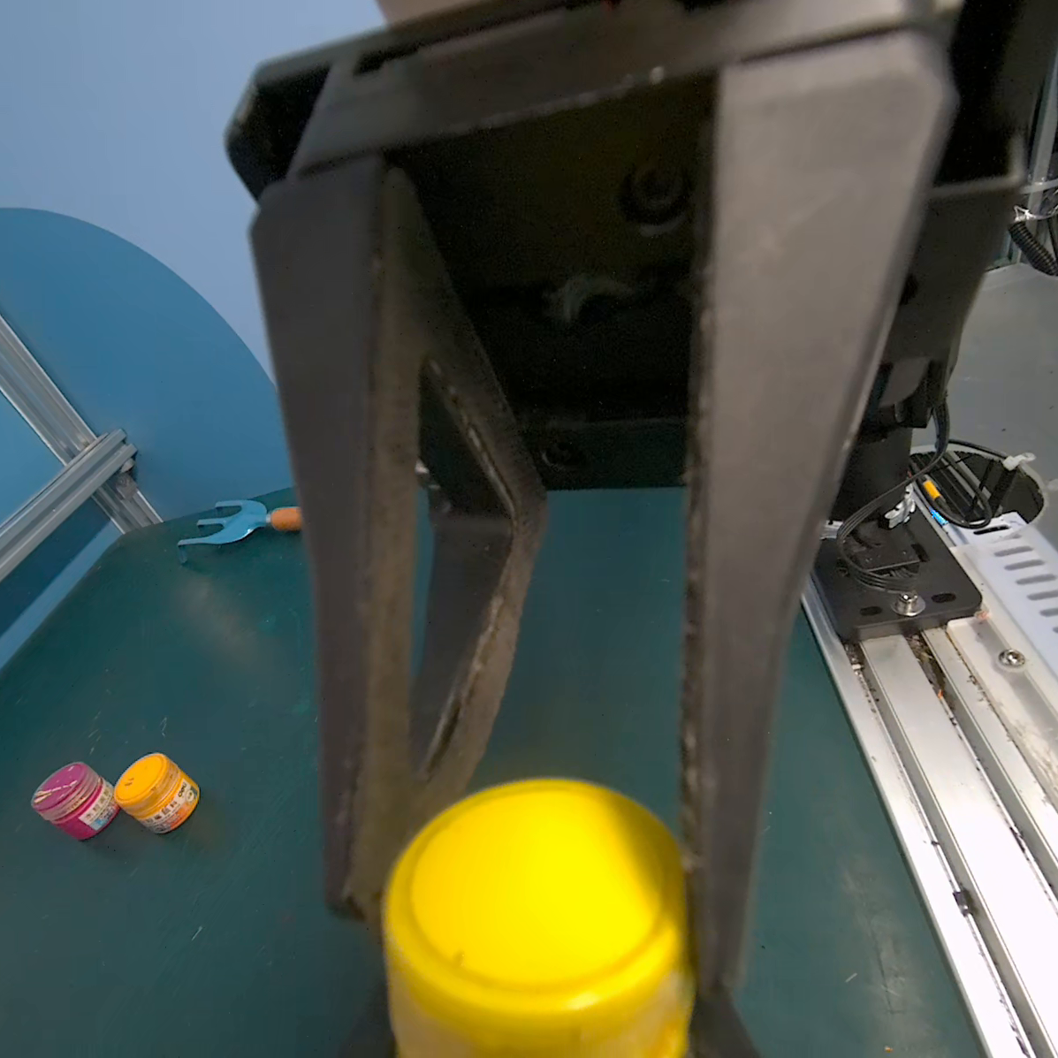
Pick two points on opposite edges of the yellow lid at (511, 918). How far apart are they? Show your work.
Real size ~ 3.4 cm
Endpoints: (383, 918), (687, 918)
Size in pixels = 687 - 383 = 304 px
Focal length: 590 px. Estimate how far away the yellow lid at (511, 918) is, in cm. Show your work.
Depth = focal length * real size / size in pixels = 590 * 3.4 / 304 = 6.6 cm
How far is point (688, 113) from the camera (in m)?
0.065
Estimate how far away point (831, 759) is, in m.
0.278
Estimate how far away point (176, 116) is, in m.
0.488
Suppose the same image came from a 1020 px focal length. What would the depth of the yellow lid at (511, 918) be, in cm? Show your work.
Depth = focal length * real size / size in pixels = 1020 * 3.4 / 304 = 11.4 cm
